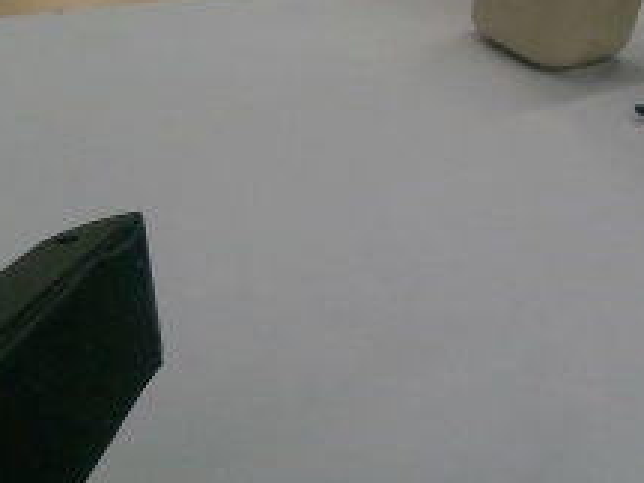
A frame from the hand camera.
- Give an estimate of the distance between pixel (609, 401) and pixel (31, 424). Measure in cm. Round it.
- About 17 cm, straight-line.
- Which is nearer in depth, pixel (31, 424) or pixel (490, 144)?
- That would be pixel (31, 424).
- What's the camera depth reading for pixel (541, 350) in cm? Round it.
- Estimated at 20 cm.
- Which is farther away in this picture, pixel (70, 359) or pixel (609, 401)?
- Farther: pixel (609, 401)
